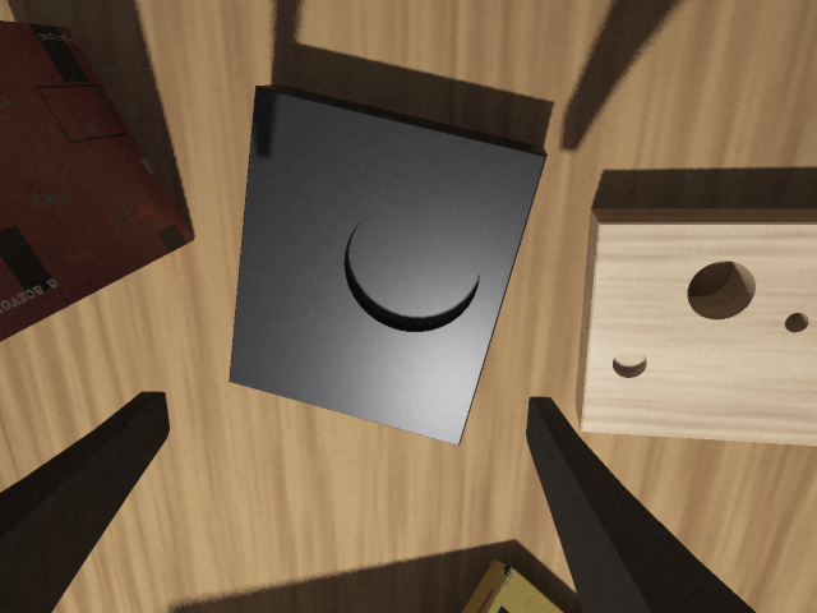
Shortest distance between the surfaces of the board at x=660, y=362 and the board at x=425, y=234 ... 1.7 cm
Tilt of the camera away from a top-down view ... 24 deg
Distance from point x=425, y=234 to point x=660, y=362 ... 7.1 cm
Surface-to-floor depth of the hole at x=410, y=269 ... 0.5 cm
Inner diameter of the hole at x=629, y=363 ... 0.9 cm
